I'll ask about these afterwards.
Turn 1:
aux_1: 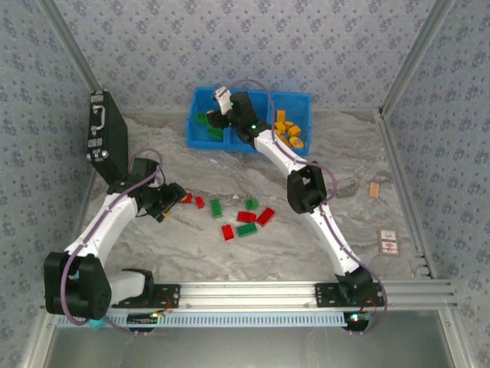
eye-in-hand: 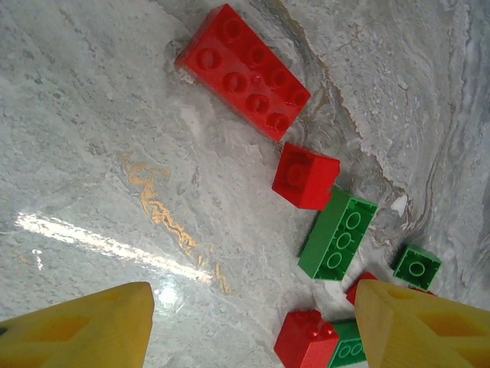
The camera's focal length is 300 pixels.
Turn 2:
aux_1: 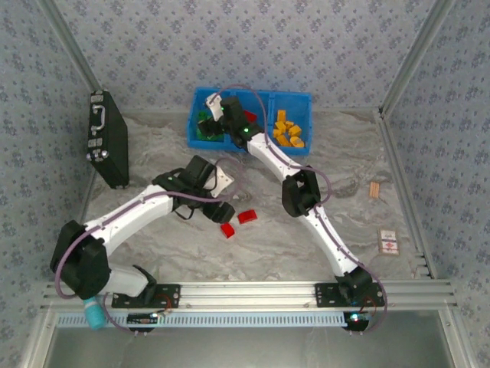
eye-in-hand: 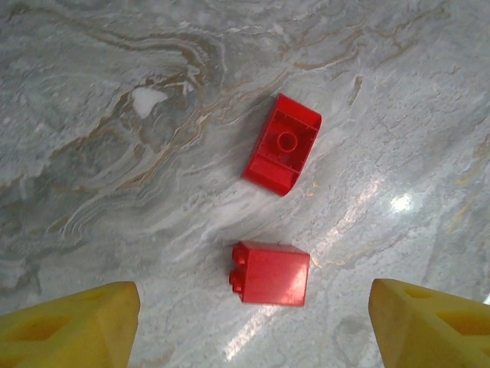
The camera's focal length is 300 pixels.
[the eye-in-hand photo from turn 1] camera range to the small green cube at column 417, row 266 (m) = 0.282
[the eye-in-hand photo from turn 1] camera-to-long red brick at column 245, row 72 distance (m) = 0.142
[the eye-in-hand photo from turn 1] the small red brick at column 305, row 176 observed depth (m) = 0.169
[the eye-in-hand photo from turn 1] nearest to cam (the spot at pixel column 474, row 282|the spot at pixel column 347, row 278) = spot at pixel column 347, row 278
